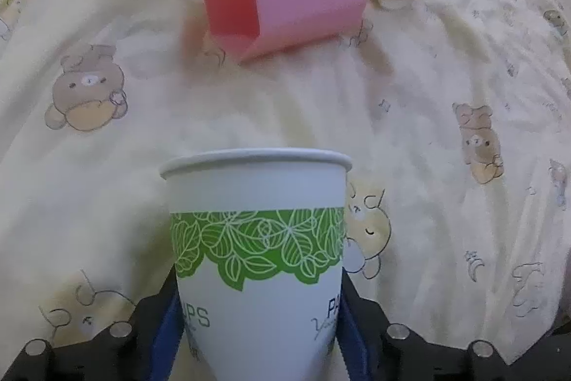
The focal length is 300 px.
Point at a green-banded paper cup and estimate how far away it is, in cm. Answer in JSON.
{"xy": [257, 273], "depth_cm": 8.3}
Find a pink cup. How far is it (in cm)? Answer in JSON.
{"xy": [285, 5], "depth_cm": 13.6}
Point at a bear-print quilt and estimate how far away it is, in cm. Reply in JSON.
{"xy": [10, 174], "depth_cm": 12.8}
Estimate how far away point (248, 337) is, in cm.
8.4
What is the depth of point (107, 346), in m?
0.069
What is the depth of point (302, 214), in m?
0.085
